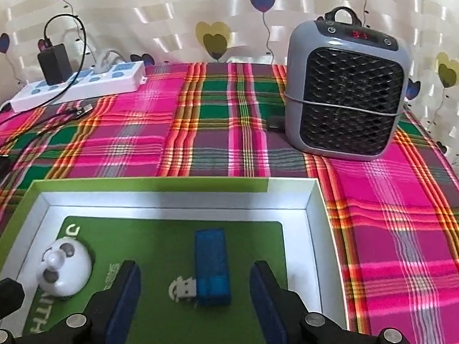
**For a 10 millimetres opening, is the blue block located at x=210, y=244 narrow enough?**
No.

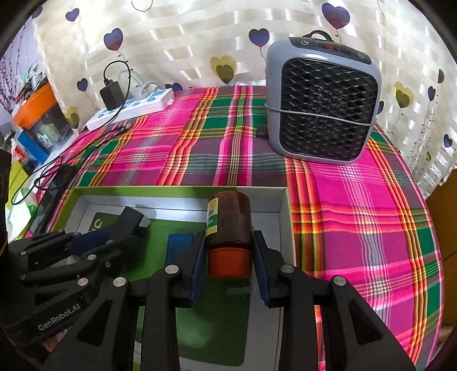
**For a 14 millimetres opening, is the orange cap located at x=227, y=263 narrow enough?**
No.

